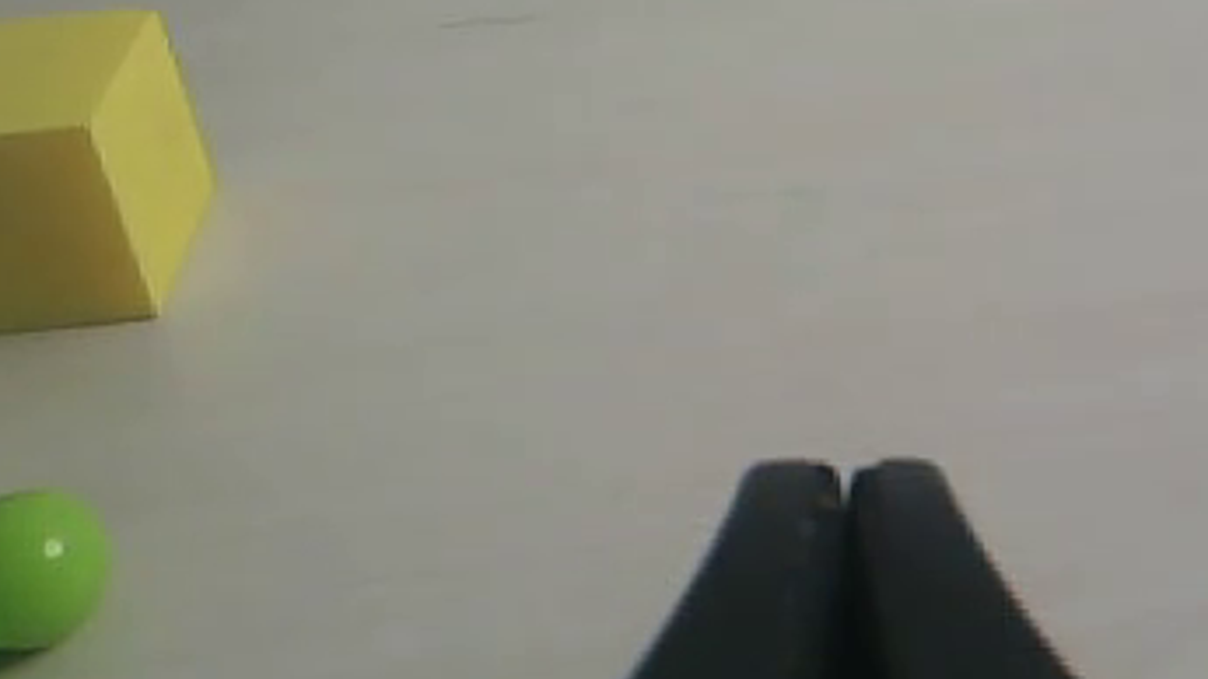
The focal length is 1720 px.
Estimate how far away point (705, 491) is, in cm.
36.6
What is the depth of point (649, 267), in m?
0.434
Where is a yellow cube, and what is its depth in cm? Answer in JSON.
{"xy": [29, 169], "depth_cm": 41.1}
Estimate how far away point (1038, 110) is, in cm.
48.3
